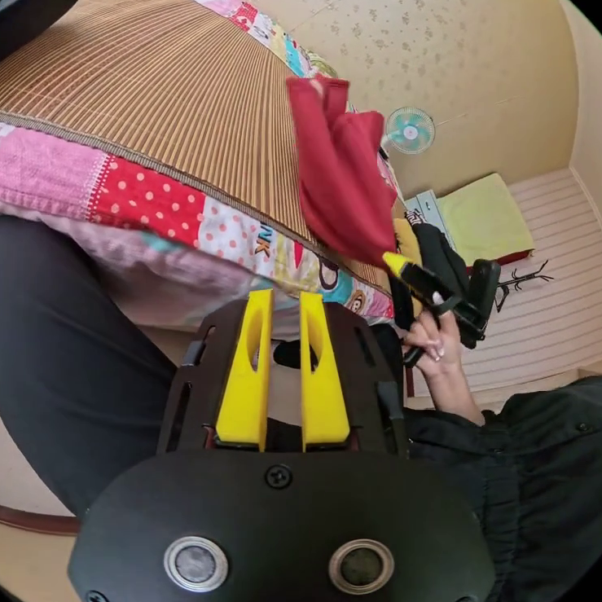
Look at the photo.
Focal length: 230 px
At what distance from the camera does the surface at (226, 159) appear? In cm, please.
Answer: roughly 28.2 centimetres
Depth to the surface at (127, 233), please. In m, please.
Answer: roughly 0.187 metres
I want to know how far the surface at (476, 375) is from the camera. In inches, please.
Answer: roughly 85.8 inches
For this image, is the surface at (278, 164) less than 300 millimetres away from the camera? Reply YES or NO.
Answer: NO
